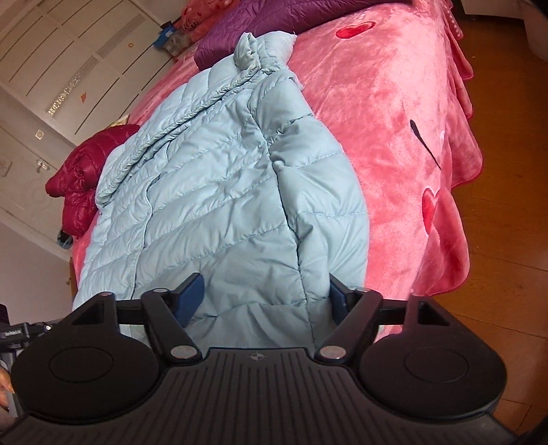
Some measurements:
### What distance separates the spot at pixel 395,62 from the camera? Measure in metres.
I'd say 0.2 metres.

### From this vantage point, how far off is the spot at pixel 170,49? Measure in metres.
I'd estimate 2.2 metres.

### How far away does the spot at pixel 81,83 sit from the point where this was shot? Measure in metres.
The depth is 1.8 metres.

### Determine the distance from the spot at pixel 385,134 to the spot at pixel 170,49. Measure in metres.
I'd say 3.0 metres.

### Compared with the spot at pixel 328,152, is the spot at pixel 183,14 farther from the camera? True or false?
True.

